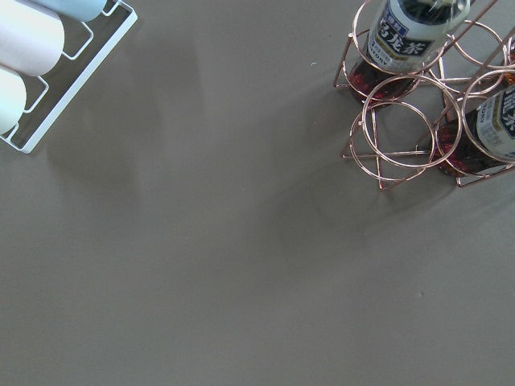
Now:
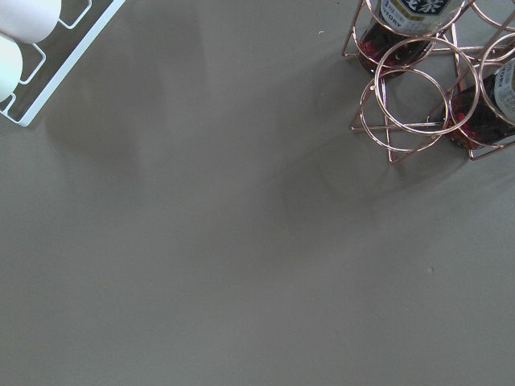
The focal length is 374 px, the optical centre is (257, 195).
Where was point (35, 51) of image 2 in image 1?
[39, 83]
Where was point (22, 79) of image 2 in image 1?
[25, 108]
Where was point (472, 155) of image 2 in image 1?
[460, 183]
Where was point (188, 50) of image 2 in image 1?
[186, 80]
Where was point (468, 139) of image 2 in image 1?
[455, 169]
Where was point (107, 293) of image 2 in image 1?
[104, 317]
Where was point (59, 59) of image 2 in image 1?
[62, 89]
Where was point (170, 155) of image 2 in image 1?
[167, 182]
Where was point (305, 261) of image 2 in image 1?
[298, 286]
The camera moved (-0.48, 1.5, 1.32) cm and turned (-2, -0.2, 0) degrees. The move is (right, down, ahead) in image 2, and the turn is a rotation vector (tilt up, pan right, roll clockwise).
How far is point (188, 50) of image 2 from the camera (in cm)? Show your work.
Match in image 1: (186, 80)
Lens distortion: small
With the camera's turn undone = (186, 80) rotated by (2, 0.2, 0) degrees = (187, 66)
Shift in y = 66 - 50 = 16 px
Pixels from centre = 66 - 195 = -129 px
Depth = (focal length * move down - pixels from centre * move ahead) / shift = (374 * 1.5 - (-129) * 1.32) / 16 = (561 - (-170.28)) / 16 = 731.28 / 16 = 45.7 cm
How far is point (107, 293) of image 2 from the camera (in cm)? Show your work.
Match in image 1: (104, 317)
Lens distortion: small
With the camera's turn undone = (104, 317) rotated by (2, 0.2, 0) degrees = (107, 303)
Shift in y = 303 - 293 = 10 px
Pixels from centre = 303 - 195 = 108 px
Depth = (focal length * move down - pixels from centre * move ahead) / shift = (374 * 1.5 - 108 * 1.32) / 10 = (561 - 142.56) / 10 = 418.44 / 10 = 41.8 cm
